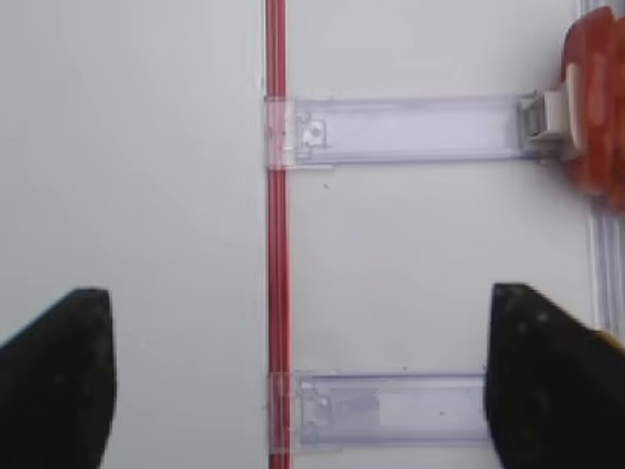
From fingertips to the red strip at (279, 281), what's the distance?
Roughly 26.9cm.
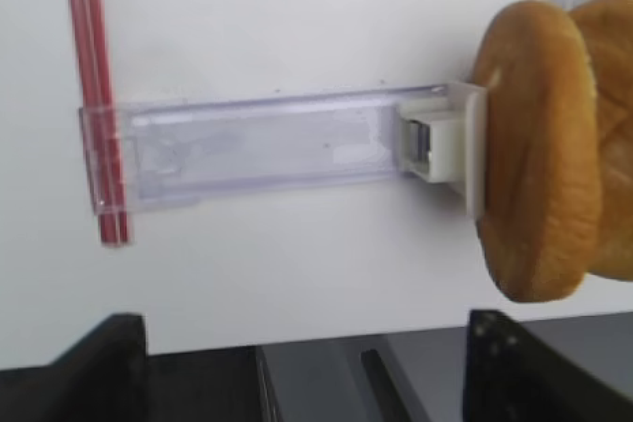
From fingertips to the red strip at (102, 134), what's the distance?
Roughly 15.2cm.
